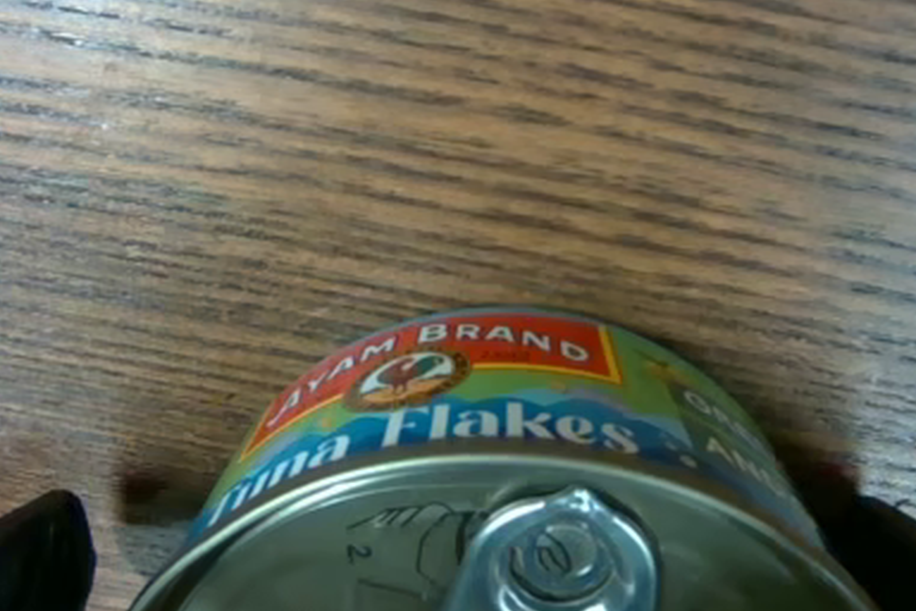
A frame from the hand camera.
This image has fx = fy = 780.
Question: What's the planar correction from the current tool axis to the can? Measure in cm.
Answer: Needs 0.4 centimetres right and 2.3 centimetres up to point at the can.

